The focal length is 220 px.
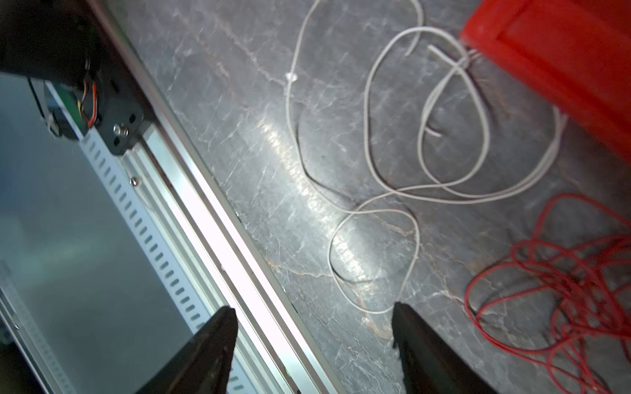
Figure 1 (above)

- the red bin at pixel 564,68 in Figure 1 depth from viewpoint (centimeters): 9.8
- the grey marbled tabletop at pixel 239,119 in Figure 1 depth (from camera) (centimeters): 19.2
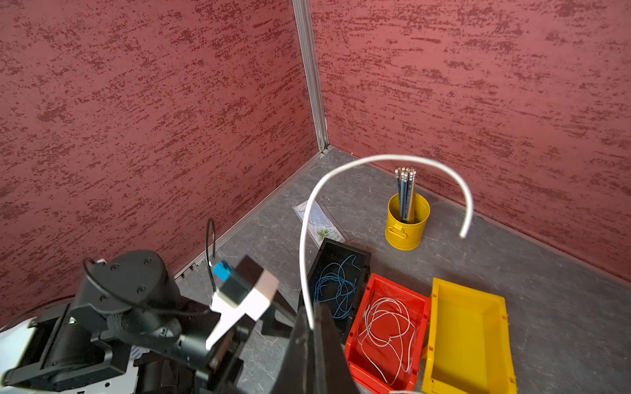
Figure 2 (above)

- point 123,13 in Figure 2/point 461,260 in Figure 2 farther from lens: point 461,260 in Figure 2
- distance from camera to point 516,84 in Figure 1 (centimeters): 13.0
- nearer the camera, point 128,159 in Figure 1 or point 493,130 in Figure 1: point 493,130 in Figure 1
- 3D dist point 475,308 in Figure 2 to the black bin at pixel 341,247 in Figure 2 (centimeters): 29.5
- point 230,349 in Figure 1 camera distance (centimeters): 9.4
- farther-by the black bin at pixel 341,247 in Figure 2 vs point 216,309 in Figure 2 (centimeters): 33.1
